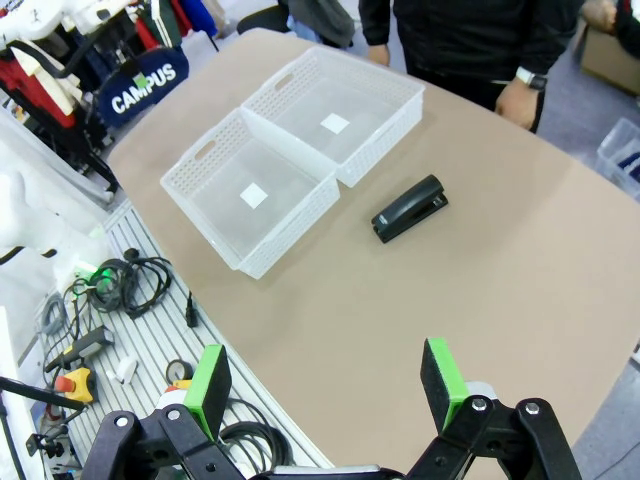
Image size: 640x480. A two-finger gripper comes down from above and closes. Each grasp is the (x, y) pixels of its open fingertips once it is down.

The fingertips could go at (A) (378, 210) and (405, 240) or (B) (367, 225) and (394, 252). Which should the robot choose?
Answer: A

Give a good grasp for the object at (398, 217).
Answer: [[398, 192], [419, 233]]

